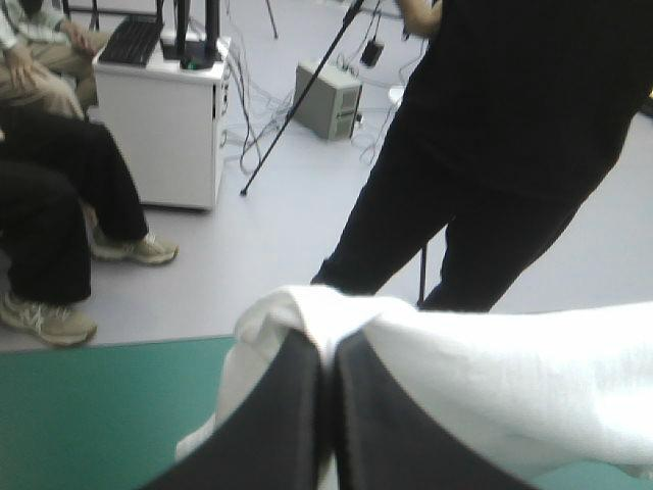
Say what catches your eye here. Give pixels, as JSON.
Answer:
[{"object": "T-shirt", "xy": [490, 377]}]

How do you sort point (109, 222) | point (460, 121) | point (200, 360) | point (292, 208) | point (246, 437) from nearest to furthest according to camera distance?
point (246, 437)
point (200, 360)
point (460, 121)
point (109, 222)
point (292, 208)

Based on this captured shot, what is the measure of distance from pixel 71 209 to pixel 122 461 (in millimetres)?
967

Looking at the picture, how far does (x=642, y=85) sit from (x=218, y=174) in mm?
1563

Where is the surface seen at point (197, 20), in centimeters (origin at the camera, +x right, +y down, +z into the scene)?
(-49.1, -78.3, 199.6)

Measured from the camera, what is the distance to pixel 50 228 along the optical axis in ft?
4.117

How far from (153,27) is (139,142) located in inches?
19.96

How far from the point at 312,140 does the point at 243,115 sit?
0.393 m

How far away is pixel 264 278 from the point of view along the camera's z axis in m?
1.806

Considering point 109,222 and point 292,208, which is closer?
point 109,222

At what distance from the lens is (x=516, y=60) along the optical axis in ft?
2.690

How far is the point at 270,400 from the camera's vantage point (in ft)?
0.265

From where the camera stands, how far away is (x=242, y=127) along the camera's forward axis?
2.624m

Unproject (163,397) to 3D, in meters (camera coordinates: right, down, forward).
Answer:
(-0.162, 0.182, 0.520)

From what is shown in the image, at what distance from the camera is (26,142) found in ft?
4.227

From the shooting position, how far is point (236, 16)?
395.8 centimetres

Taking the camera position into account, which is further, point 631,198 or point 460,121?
point 631,198

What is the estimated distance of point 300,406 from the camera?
79 millimetres
